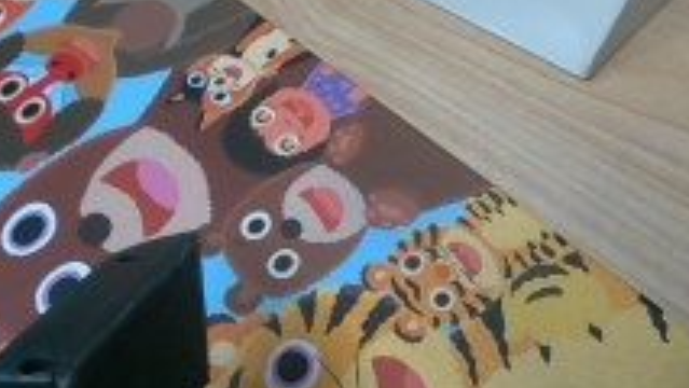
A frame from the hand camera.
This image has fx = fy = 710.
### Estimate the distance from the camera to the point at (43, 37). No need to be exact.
Depth: 172 mm.

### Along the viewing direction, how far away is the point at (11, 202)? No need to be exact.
It's about 143 mm away.

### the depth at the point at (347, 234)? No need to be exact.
The camera is 120 mm from the point at (347, 234).

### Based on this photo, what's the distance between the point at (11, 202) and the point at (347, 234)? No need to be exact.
Approximately 70 mm.

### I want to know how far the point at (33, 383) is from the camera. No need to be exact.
It's 62 mm away.

